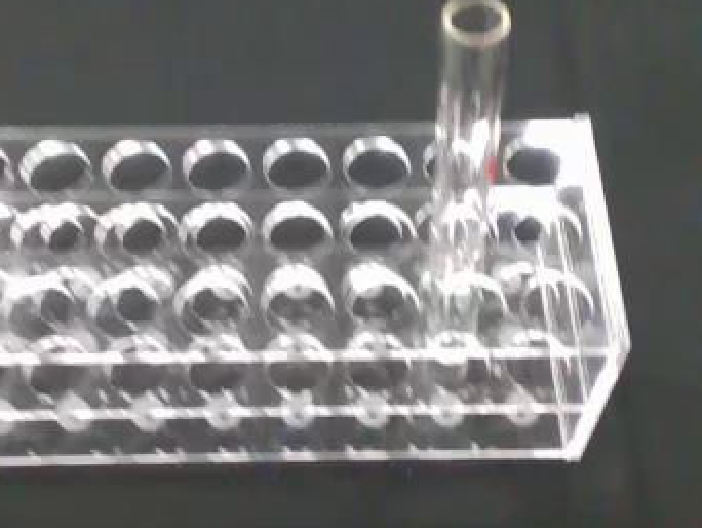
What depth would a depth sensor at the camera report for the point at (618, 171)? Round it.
18 inches
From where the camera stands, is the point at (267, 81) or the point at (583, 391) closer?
the point at (583, 391)
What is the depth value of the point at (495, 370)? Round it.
15 inches
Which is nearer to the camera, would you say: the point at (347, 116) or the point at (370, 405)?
the point at (370, 405)
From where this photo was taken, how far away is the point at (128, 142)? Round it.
15 inches
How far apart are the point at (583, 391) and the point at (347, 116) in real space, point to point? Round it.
6 inches
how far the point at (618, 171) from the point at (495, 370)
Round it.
5 inches
